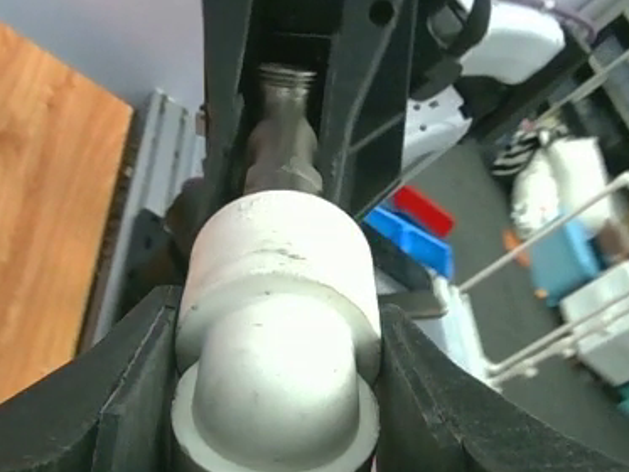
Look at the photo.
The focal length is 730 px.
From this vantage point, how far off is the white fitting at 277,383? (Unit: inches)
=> 4.0
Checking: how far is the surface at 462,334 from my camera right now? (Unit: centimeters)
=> 106.5
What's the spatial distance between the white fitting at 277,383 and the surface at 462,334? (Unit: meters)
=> 0.994
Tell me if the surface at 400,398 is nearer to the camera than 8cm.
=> No
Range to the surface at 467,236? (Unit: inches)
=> 148.6
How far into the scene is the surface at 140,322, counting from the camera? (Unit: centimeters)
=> 12.1
